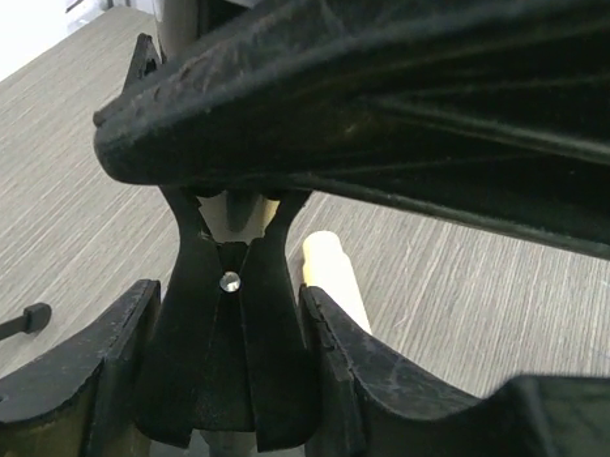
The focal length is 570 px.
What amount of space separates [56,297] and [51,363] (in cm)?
28.9

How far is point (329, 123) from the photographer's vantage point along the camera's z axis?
6.2 cm

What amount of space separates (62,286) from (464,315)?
0.26m

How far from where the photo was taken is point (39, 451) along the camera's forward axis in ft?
0.17

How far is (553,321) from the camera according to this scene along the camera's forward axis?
0.38 meters

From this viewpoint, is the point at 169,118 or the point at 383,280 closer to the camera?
the point at 169,118

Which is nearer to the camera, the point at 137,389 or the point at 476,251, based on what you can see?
the point at 137,389

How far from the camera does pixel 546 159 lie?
0.08 meters

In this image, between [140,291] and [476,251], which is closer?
[140,291]

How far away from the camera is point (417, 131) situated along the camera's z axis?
0.222 ft

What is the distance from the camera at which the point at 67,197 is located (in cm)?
40.5

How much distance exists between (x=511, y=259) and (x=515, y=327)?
5.8 centimetres

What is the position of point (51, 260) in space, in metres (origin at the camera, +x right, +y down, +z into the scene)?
(-0.172, 0.022, 0.366)

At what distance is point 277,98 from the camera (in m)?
0.06

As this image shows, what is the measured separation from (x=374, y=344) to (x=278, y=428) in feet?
0.07

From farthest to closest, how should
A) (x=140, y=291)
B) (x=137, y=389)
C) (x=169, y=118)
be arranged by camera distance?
(x=140, y=291), (x=137, y=389), (x=169, y=118)

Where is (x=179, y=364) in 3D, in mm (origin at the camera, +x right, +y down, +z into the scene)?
(-23, 25, 101)

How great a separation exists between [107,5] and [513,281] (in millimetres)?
522

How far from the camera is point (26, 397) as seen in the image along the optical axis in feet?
0.23

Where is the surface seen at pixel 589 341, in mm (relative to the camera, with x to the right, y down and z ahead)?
(176, 71, 374)

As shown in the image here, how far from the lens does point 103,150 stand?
0.07 meters

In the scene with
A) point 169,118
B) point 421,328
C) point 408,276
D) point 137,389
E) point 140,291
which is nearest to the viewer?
point 169,118

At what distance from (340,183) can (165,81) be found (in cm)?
2.8
